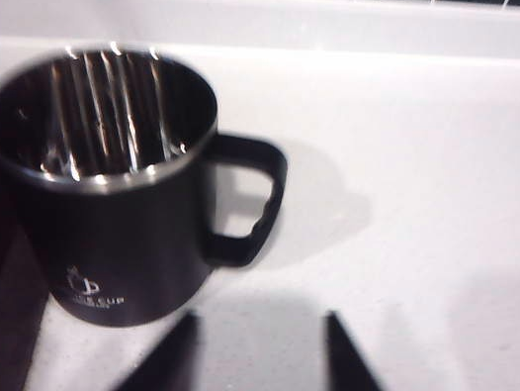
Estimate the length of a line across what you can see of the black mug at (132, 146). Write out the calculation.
Actual size ~ 12.5 cm
Edges: (90, 50), (196, 289)
Apparent size = sqrt((196 - 90)**2 + (289 - 50)**2) = 261 px
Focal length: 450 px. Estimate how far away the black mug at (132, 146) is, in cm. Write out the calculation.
Distance from the camera = focal length * actual size / apparent size = 450 * 12.5 / 261 = 21.6 cm
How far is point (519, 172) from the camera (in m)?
0.351
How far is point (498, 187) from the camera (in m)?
0.334
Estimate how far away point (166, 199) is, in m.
0.171
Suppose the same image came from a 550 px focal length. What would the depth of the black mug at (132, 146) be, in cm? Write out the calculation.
Distance from the camera = focal length * actual size / apparent size = 550 * 12.5 / 261 = 26.3 cm
